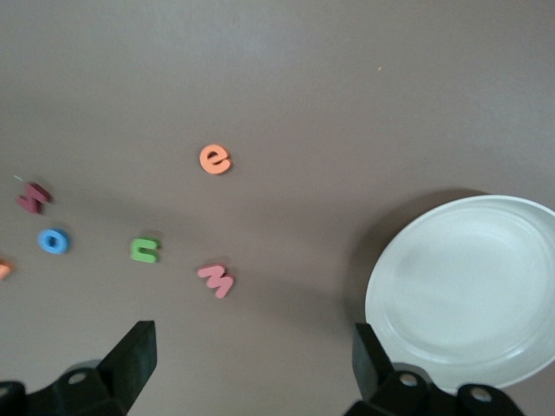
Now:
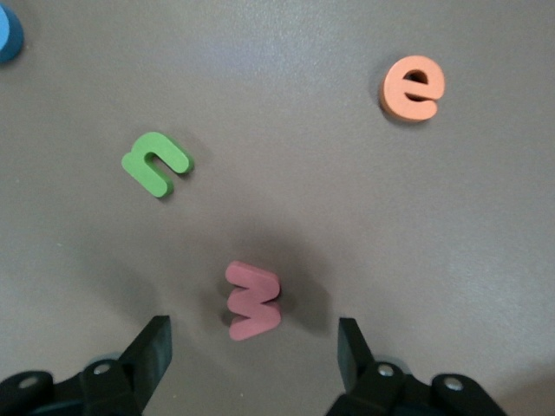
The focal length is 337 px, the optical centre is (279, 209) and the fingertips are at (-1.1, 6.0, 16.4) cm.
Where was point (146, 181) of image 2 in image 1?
[146, 259]
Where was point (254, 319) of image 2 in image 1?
[223, 285]
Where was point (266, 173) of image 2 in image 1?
[188, 226]
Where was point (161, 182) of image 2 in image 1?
[151, 256]
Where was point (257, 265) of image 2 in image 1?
[210, 263]
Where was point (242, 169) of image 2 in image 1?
[178, 230]
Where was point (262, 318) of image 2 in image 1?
[225, 283]
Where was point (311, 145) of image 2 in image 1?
[194, 203]
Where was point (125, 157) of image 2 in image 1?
[131, 255]
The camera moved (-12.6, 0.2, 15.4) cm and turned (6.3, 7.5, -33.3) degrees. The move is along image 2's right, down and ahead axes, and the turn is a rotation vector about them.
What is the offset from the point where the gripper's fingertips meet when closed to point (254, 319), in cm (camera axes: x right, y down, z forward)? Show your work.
Same point in image 1: (223, 285)
Lens distortion: small
Corrected for the turn = (223, 285) rotated by (-6.3, -7.5, 33.3) degrees = (131, 267)
Shift in x = 131 - 254 = -123 px
Pixels from centre = 131 - 279 = -148 px
Depth = (focal length * move right - pixels from centre * move ahead) / shift = (337 * (-12.6) - (-148) * 15.4) / (-123) = (-4246.2 - (-2279.2)) / (-123) = -1967 / (-123) = 16.0 cm
Right of the camera = (x - centre x) * depth / focal length = (254 - 279) * 16.0 / 337 = -1.2 cm
Down from the camera = (y - centre y) * depth / focal length = (319 - 209) * 16.0 / 337 = 5.2 cm
From the fingertips = (right, down, depth) - fingertips = (-1.2, 5.2, 16.0) - (-1.1, 6.0, 16.4) = (-0.1, -0.8, -0.4) cm
Would the fingertips close on that exact spot? yes
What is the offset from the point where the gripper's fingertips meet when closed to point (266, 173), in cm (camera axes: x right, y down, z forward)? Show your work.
Same point in image 1: (188, 226)
Lens distortion: small
Corrected for the turn = (188, 226) rotated by (-6.3, -7.5, 33.3) degrees = (136, 194)
Shift in x = 136 - 266 = -130 px
Pixels from centre = 136 - 279 = -143 px
Depth = (focal length * move right - pixels from centre * move ahead) / shift = (337 * (-12.6) - (-143) * 15.4) / (-130) = (-4246.2 - (-2202.2)) / (-130) = -2044 / (-130) = 15.7 cm
Right of the camera = (x - centre x) * depth / focal length = (266 - 279) * 15.7 / 337 = -0.6 cm
Down from the camera = (y - centre y) * depth / focal length = (173 - 209) * 15.7 / 337 = -1.7 cm
From the fingertips = (right, down, depth) - fingertips = (-0.6, -1.7, 15.7) - (-1.1, 6.0, 16.4) = (0.5, -7.7, -0.7) cm
Would the fingertips close on that exact spot? no
